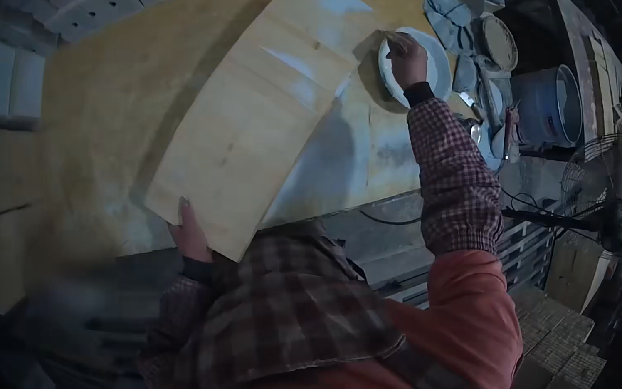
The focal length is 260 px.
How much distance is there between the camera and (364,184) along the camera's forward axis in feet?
1.846

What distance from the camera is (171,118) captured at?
1.484ft

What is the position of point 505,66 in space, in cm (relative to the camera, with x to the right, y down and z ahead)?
(57.0, -36.8, 52.1)

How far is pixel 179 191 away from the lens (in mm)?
364

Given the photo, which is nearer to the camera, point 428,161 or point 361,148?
point 428,161

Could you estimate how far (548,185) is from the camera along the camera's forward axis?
4.827ft

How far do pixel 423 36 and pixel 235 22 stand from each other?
43.1 centimetres

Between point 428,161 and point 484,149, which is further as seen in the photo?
point 484,149

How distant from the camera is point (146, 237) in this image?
19.25 inches

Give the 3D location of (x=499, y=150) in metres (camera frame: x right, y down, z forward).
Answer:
(0.564, -0.123, 0.610)

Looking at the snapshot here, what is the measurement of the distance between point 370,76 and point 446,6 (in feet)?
1.138

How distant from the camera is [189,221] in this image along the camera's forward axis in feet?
1.213

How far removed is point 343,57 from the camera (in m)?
0.372

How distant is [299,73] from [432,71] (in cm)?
36.0

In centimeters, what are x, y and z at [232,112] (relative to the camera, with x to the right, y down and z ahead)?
(-12.1, -12.1, 35.8)

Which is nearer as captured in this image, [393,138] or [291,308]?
[291,308]

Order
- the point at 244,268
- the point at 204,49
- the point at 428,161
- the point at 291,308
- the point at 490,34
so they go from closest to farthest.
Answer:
1. the point at 291,308
2. the point at 428,161
3. the point at 244,268
4. the point at 204,49
5. the point at 490,34

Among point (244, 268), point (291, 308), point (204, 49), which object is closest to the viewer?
point (291, 308)

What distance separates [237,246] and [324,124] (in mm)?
302

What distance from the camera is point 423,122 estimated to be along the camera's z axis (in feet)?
1.113

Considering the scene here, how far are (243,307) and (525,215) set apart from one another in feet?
5.349

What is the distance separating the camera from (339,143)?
1.762 ft

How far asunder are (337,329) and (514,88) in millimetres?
1006
